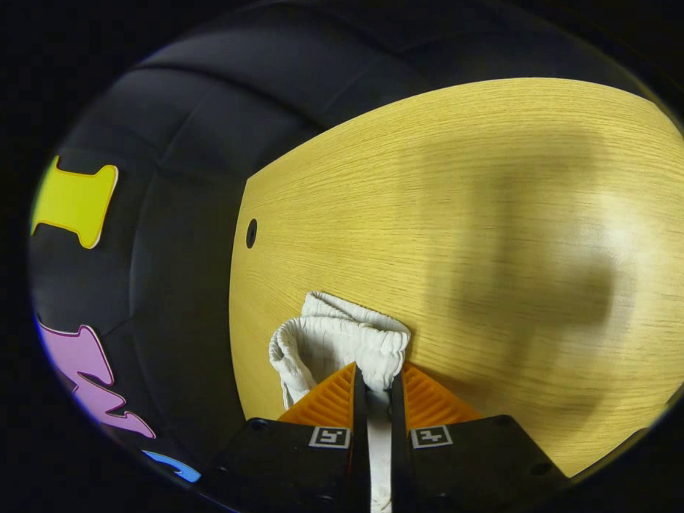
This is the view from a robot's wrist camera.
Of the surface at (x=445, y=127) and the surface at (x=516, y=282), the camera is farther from the surface at (x=445, y=127).
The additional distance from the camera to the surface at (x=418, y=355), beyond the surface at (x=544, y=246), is 5.7 cm.
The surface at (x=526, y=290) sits 10.3 cm from the camera.
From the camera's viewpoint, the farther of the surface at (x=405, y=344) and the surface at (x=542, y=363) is the surface at (x=405, y=344).
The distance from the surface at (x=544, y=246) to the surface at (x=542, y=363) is 7.9 cm.
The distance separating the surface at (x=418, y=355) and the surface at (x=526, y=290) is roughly 9.3 cm.
